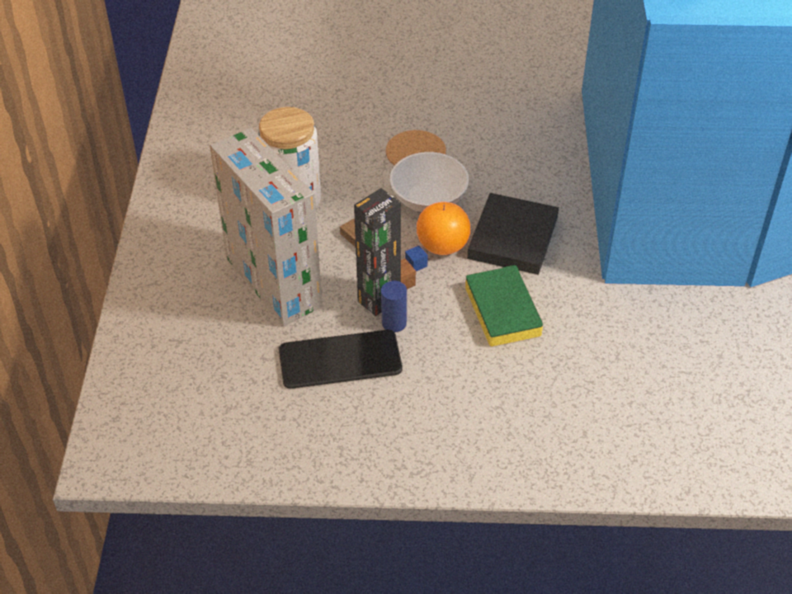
- Would the sponge at (503, 305) make it through a 0.5 feet-wide passage?
1) Yes
2) No
- 1
- Which is the closer of the two, the box at (377, 247) or the coaster at (413, 144)?
1) the box
2) the coaster
- 1
- Does the box at (377, 247) fit in 0.4 feet of space side to side?
1) Yes
2) No
- 1
